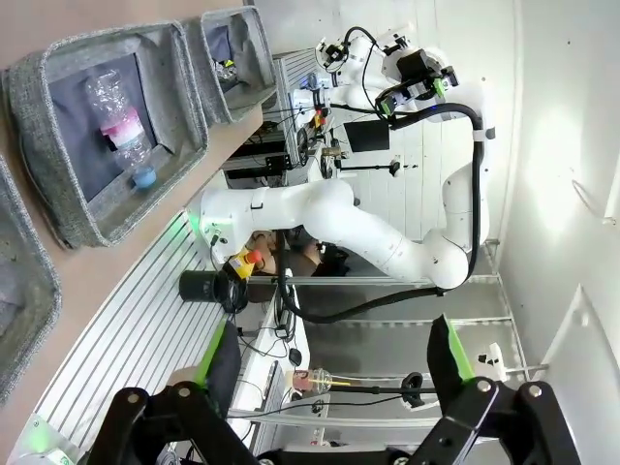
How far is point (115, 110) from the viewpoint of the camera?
1.192ft

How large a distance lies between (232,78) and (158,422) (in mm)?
806

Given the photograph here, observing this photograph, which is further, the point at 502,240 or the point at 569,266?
the point at 502,240

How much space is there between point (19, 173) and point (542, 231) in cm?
322.5

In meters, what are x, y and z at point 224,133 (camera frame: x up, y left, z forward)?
(0.236, 0.200, 0.748)

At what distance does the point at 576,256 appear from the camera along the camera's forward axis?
198.6 cm

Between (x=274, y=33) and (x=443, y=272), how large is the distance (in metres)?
3.143

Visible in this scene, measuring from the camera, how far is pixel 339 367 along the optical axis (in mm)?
3008

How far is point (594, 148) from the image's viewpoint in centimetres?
168.9

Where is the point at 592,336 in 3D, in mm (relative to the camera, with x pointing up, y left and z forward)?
(-637, -1813, 1701)

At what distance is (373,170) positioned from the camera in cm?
361.2

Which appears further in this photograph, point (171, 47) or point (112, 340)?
point (112, 340)

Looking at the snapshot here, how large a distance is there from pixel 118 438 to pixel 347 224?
0.746 meters

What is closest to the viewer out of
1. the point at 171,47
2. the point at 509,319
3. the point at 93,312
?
the point at 93,312

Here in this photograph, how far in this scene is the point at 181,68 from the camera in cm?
46.0

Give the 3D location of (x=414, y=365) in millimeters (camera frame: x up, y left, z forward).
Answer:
(-1118, -886, 2871)

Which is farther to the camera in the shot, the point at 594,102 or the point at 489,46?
the point at 489,46

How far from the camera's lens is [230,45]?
2.381 feet

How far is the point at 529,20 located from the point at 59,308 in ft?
11.792

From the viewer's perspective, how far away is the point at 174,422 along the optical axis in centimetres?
8.8

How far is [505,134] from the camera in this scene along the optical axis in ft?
10.096

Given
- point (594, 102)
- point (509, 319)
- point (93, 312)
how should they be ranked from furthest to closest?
point (509, 319), point (594, 102), point (93, 312)

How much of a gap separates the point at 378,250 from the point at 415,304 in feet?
9.128
